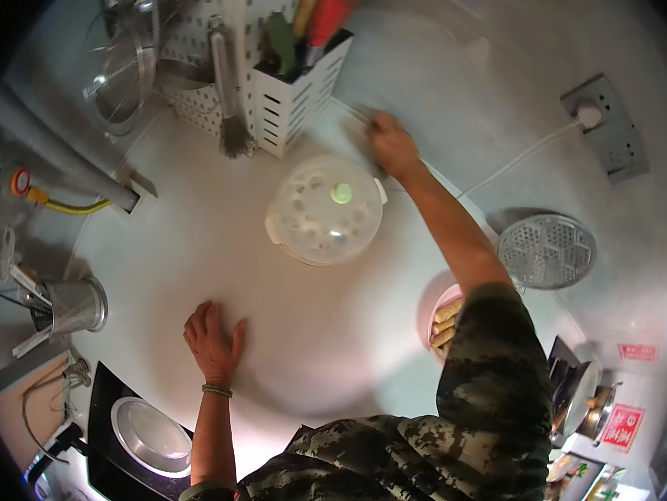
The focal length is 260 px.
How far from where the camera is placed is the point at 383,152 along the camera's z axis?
0.382 meters

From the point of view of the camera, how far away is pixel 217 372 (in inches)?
14.30

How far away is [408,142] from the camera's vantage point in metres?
0.378

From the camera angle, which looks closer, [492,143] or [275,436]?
[492,143]

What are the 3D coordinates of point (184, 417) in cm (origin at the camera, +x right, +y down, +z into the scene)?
(-29.3, 31.4, 34.9)

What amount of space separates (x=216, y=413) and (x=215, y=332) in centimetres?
13.6

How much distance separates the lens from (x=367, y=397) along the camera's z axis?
17.90 inches

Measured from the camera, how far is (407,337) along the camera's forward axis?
0.494 metres

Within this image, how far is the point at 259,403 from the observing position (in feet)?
1.374

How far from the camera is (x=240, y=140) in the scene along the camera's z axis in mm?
360

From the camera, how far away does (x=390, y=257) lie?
0.503 metres

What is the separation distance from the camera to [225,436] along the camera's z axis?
29.3cm

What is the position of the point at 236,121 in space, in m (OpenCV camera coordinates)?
(-0.143, -0.187, 0.320)

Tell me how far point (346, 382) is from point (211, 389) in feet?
0.835

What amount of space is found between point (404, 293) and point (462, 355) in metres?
0.287

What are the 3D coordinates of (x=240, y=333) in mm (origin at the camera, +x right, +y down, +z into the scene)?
(-164, 143, 409)

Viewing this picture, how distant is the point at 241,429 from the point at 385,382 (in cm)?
32.3

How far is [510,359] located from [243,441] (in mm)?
509

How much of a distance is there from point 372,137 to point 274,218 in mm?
212
